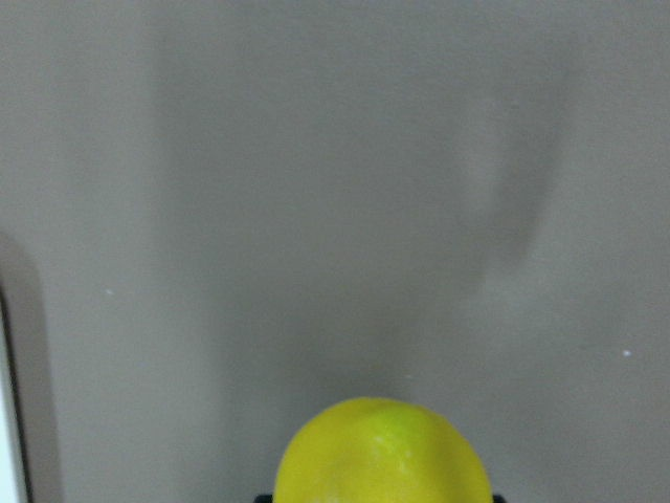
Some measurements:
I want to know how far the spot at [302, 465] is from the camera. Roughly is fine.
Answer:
138 millimeters
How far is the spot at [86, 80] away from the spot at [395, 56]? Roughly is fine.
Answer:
123 millimeters
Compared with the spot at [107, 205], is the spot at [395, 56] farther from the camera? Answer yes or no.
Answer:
no
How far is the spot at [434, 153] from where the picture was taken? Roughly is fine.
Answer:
183 millimeters
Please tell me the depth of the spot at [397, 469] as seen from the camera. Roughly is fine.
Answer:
128 millimeters
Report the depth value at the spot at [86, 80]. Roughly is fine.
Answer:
194 millimeters
